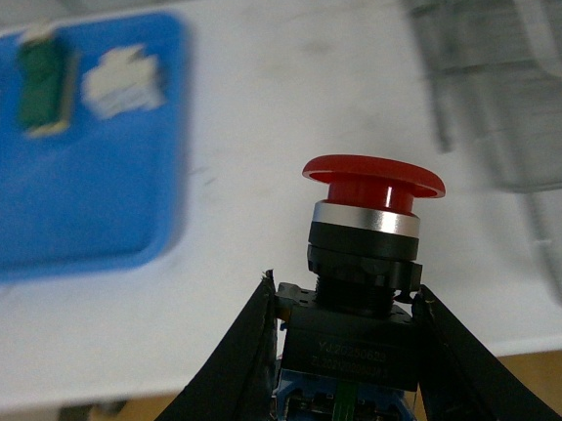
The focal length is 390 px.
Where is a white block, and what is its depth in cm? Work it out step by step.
Position in the image: (124, 83)
Edges: (83, 87), (158, 76)
Span in the image = sqrt((158 - 83)^2 + (87 - 76)^2) = 76 px
True span ≈ 7.9 cm
Depth = focal length * true span / span in the image = 390 * 7.9 / 76 = 40.5 cm
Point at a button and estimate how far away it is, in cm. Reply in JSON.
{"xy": [369, 200], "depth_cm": 8.7}
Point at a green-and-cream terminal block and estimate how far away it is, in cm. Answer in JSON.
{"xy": [40, 87], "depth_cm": 44.0}
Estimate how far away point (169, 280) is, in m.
0.357
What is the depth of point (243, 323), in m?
0.079
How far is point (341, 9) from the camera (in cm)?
49.2
